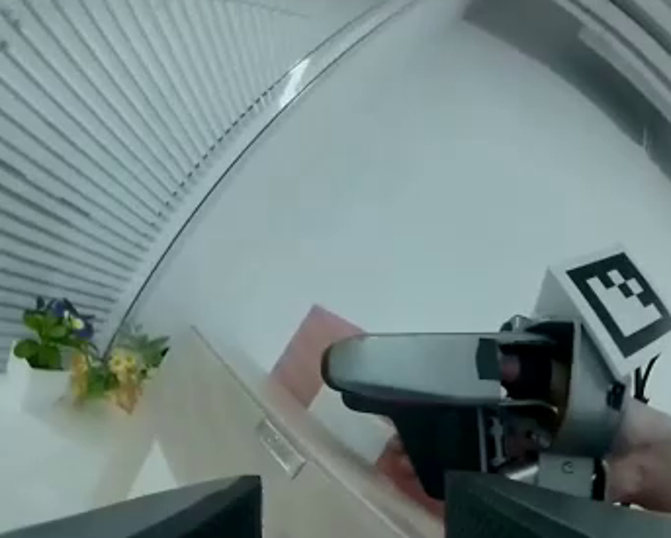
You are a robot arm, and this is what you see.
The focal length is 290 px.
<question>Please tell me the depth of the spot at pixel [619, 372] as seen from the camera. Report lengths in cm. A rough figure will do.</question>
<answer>9 cm</answer>
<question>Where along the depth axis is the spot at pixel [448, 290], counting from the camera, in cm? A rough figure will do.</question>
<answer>82 cm</answer>
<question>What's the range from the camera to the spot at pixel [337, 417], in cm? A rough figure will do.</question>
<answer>25 cm</answer>
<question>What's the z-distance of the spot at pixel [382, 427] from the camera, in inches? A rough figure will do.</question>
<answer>9 in</answer>
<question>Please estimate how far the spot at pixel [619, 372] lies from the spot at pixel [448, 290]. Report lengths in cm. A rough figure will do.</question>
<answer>76 cm</answer>
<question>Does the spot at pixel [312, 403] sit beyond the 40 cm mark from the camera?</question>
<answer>no</answer>
